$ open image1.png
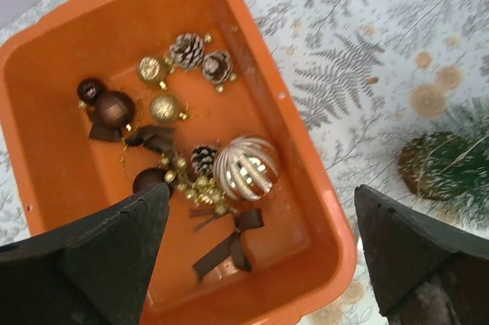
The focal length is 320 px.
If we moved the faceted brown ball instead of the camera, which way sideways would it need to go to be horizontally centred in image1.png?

Right.

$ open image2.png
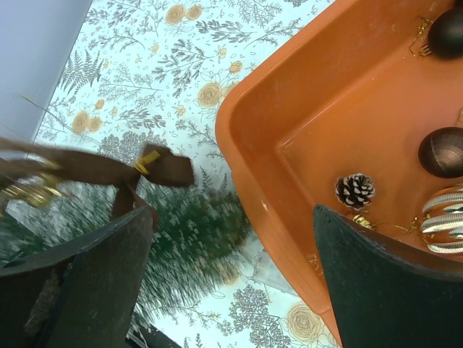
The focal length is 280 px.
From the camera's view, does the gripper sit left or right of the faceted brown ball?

Left.

